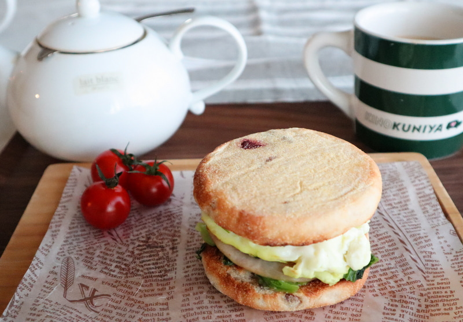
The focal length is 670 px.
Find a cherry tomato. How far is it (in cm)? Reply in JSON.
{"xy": [105, 205], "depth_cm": 35.9}
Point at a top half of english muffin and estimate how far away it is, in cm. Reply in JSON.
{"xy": [287, 187], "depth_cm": 31.2}
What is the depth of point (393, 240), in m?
0.353
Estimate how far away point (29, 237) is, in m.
0.367
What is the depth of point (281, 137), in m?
0.354
